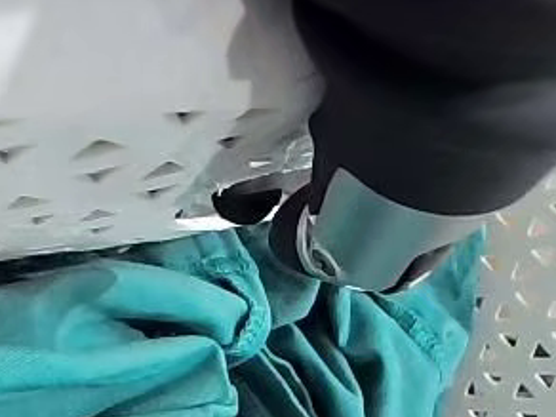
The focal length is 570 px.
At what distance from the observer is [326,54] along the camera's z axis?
0.063 metres

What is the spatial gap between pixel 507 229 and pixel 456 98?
17.0 centimetres

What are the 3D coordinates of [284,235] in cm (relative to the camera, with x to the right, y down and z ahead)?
(0.1, 0.5, 12.1)

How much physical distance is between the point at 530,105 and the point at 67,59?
0.154 feet

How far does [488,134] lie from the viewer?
0.065 metres

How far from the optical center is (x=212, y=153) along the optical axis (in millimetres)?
77

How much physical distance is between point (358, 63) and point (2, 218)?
6.3 centimetres

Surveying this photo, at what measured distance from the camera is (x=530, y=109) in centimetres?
6.3

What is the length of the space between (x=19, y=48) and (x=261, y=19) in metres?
0.026

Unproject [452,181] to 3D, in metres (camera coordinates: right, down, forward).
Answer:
(0.021, -0.004, 0.074)

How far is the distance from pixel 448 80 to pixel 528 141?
0.013 meters

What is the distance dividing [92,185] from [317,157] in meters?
0.032

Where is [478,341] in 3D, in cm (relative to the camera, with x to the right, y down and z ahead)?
(7.2, 4.7, 23.0)

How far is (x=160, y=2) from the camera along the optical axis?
53 millimetres

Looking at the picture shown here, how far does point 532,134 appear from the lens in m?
0.066

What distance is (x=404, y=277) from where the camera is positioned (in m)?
0.099

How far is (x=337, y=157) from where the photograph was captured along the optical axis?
0.249ft

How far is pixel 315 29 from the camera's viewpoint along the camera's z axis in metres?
0.062
